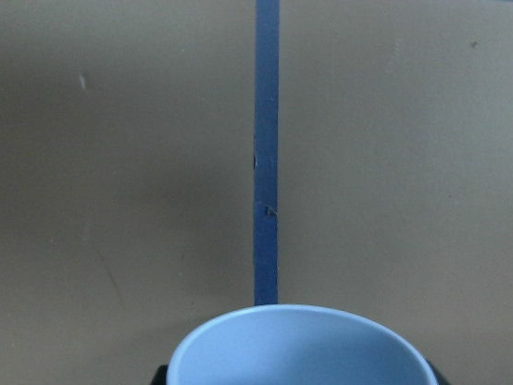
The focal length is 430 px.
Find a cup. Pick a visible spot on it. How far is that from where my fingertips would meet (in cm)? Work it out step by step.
Where the fingertips would meet: at (292, 378), depth ≈ 16.0 cm
Cup: at (281, 374), depth ≈ 15.4 cm
Ahead = object depth − fingertip depth = 15.4 − 16.0 = -0.6 cm
Right of the fingertips ≈ -0.4 cm
Down from the fingertips ≈ -0.4 cm
Distance = √(ahead² + right² + down²) = √((-0.6)² + (-0.4)² + (-0.4)²) = 0.8 cm
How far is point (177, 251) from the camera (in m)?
0.179
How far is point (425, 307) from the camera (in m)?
0.192
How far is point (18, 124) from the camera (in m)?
0.170
